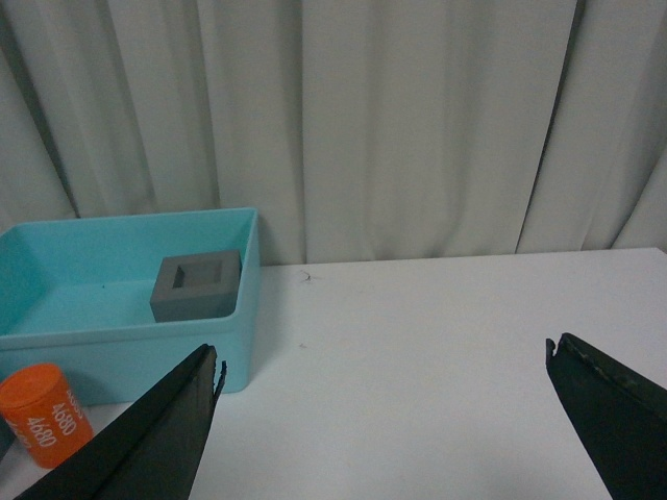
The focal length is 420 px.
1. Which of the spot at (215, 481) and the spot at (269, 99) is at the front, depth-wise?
spot at (215, 481)
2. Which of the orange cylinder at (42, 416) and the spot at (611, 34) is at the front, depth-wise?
orange cylinder at (42, 416)
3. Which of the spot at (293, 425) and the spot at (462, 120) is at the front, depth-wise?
spot at (293, 425)
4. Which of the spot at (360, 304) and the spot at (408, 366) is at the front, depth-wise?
spot at (408, 366)
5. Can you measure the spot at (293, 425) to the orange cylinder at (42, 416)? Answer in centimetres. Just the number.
20.5
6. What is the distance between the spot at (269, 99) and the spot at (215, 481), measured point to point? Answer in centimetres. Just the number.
40.1
